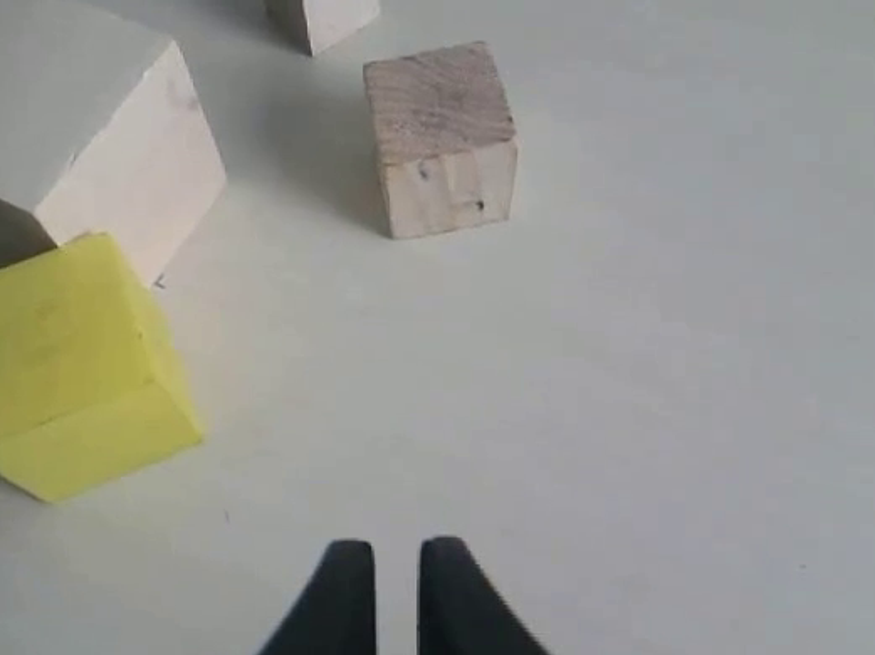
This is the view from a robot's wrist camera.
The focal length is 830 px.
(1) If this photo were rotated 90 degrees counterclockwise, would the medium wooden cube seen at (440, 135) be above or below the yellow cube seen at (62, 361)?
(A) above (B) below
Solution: (A)
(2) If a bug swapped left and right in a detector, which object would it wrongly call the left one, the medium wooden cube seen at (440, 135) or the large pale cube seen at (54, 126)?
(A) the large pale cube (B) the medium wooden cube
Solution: (B)
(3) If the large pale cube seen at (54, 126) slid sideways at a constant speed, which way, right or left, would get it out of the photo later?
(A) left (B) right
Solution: (B)
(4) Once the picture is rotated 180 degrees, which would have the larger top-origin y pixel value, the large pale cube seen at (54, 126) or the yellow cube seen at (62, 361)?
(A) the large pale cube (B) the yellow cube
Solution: (A)
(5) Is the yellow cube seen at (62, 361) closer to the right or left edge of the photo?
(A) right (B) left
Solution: (B)
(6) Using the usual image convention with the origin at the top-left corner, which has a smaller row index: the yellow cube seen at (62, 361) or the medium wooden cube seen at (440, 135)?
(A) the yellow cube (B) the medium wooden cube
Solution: (B)
